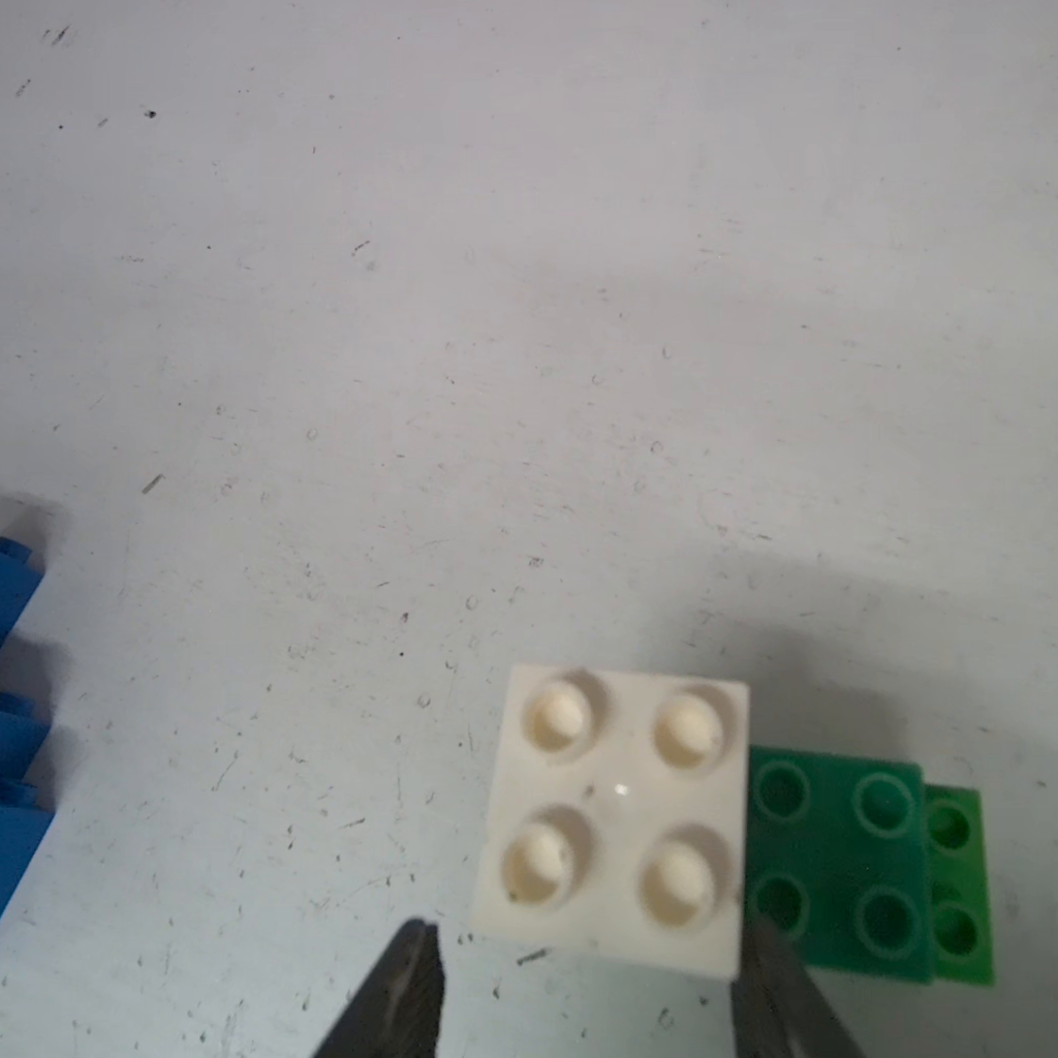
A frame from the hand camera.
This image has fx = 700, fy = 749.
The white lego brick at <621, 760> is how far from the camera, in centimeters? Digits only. 8.7
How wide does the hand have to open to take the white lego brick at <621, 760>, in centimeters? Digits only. 3.1
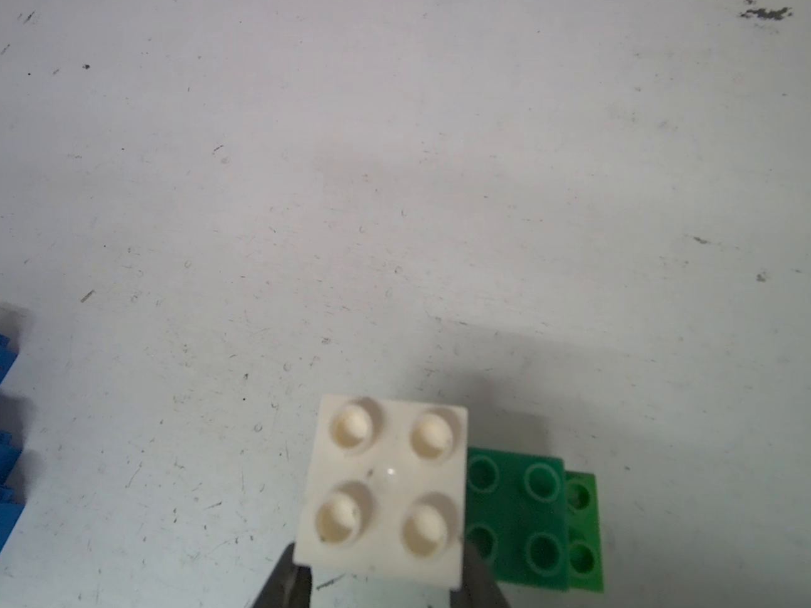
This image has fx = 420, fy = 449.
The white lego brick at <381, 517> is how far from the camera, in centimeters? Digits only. 8.3
